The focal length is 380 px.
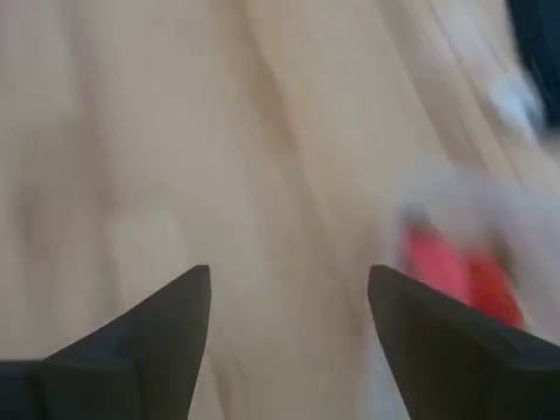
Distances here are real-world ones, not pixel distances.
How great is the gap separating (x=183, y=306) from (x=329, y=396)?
0.173 m

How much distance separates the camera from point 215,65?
0.912 ft

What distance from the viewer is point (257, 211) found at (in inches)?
9.72

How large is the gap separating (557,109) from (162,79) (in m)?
0.304

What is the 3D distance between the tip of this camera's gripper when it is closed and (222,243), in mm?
133

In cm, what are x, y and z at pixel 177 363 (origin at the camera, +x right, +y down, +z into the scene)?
(-2.0, 3.1, 7.4)

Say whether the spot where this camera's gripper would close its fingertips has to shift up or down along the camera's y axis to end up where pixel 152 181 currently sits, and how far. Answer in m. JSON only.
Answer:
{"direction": "up", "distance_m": 0.038}

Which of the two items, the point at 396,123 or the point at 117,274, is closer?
the point at 117,274

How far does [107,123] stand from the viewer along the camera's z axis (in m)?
0.248

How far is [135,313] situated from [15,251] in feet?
0.618

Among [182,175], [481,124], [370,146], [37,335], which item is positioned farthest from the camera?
[481,124]

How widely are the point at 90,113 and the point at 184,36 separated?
0.093 meters

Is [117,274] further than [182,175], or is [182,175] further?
[182,175]

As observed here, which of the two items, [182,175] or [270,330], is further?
[182,175]

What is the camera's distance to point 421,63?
313 millimetres

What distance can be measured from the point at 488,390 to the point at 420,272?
145mm

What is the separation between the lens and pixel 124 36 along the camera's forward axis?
272 millimetres

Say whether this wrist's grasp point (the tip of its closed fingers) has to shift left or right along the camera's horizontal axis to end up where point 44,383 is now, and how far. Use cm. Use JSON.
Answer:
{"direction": "left", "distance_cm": 2.7}

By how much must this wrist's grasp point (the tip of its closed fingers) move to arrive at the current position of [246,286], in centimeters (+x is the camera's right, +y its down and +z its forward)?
(-2.5, 2.7, 12.1)

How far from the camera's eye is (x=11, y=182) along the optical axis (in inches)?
8.83

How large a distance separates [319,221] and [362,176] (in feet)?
0.155

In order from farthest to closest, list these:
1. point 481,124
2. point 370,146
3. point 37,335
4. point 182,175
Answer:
point 481,124
point 370,146
point 182,175
point 37,335

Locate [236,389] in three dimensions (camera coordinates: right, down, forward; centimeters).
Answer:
(-2.5, 10.1, 21.0)

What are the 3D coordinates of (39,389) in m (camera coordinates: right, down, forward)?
(-0.023, 0.017, 0.034)

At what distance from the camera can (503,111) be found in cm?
30.8

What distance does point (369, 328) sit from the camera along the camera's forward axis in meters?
0.235

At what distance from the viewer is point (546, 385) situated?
5.2 centimetres
